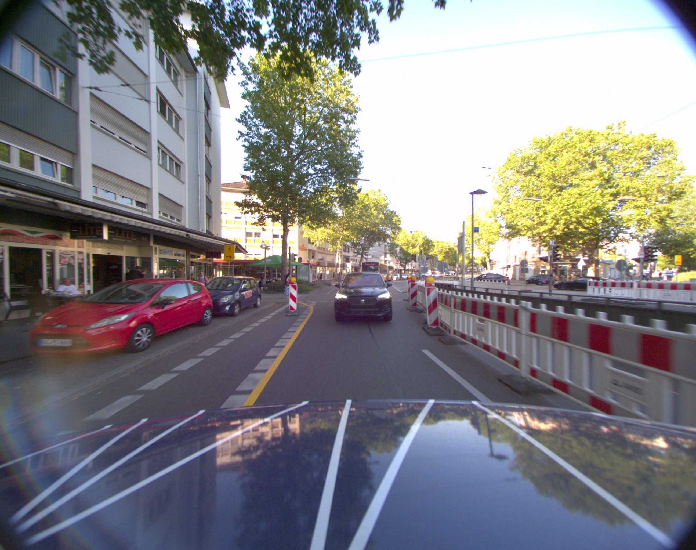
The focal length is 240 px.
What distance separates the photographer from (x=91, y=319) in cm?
458

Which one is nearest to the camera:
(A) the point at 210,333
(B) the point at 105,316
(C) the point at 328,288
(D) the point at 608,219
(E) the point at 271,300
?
(B) the point at 105,316

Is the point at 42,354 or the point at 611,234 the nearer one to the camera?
the point at 42,354

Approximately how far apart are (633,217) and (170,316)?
48.5 metres

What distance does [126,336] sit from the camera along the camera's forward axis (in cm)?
465

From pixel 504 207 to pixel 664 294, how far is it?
3080 cm

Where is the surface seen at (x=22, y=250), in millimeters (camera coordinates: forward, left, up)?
(7564, 10117, 848)

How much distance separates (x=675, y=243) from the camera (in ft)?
178

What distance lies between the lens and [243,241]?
38.4 meters

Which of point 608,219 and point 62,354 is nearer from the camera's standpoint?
point 62,354

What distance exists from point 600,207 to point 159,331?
4591 cm

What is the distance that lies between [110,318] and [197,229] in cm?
1362

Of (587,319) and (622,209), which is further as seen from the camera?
(622,209)

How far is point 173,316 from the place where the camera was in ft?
19.6

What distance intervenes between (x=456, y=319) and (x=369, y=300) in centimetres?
291

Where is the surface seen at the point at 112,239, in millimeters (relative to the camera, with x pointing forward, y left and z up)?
(10356, 10054, 1608)

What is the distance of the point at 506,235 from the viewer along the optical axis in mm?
35866

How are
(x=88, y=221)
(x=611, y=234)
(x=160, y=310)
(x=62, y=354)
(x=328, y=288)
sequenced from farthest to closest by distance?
(x=611, y=234) → (x=328, y=288) → (x=88, y=221) → (x=160, y=310) → (x=62, y=354)

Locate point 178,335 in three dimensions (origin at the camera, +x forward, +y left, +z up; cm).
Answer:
(686, 478, -161)

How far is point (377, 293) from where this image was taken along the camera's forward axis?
7896mm

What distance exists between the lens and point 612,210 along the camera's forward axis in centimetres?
3528

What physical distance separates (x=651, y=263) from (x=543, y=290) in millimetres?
6336

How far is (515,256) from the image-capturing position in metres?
51.1
